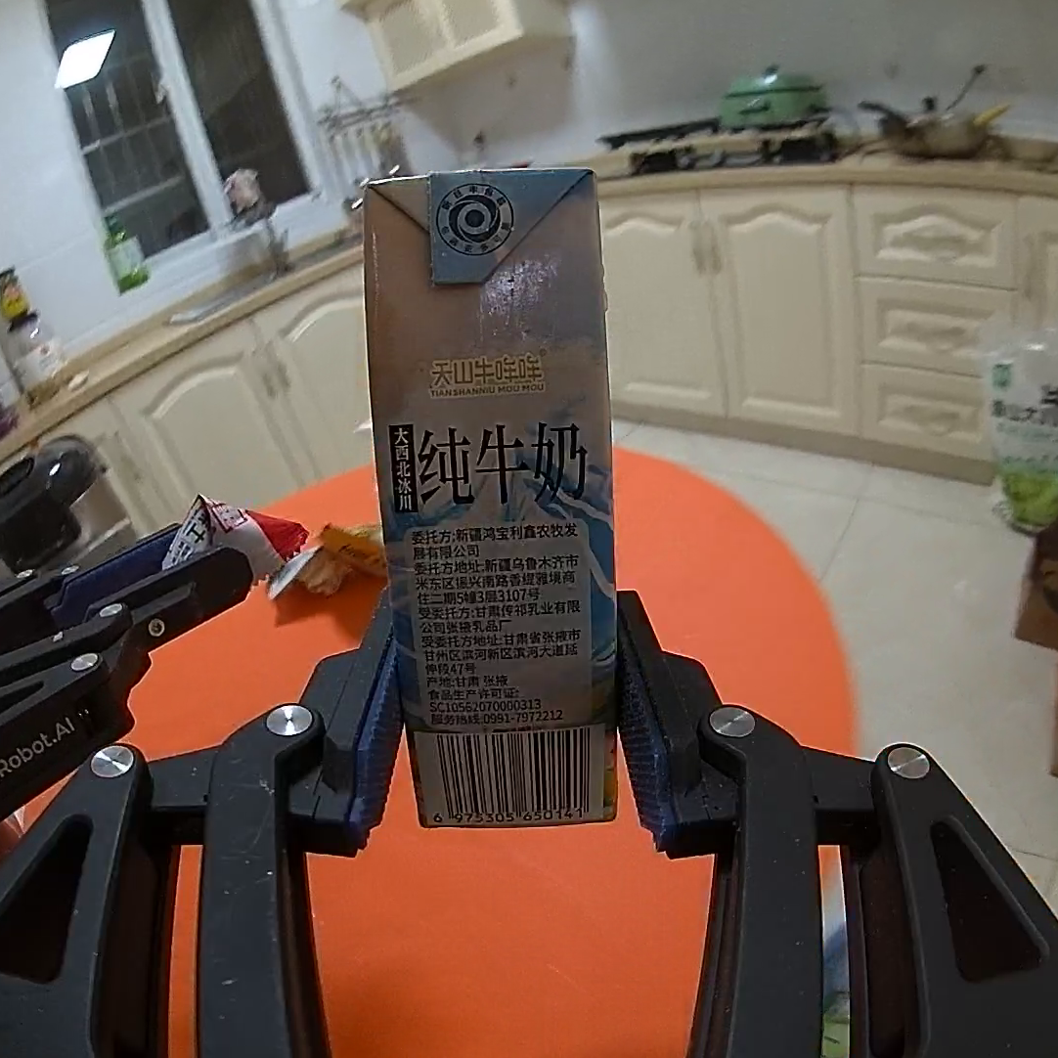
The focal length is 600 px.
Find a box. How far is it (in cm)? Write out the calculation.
Pixel: (481, 265)
Opposite edges: (380, 504), (611, 492)
Span in pixels = √((611 − 380)² + (504 − 492)²) = 231 px
Real span ≈ 3.7 cm
Distance = focal length × real span ÷ span in pixels = 600 × 3.7 ÷ 231 = 9.6 cm
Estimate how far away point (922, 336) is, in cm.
115.0
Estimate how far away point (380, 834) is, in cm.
24.2
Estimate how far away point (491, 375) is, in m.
0.092
